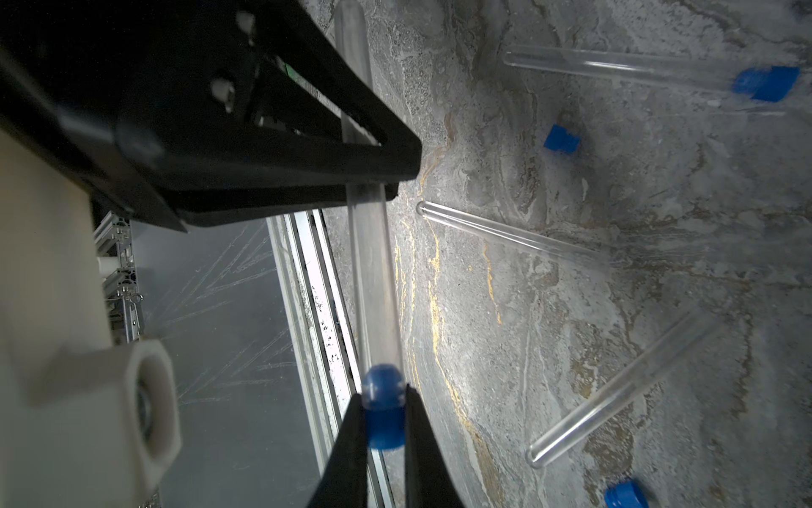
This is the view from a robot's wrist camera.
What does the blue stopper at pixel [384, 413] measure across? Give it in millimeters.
12 mm
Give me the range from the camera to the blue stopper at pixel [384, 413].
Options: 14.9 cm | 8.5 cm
8.5 cm
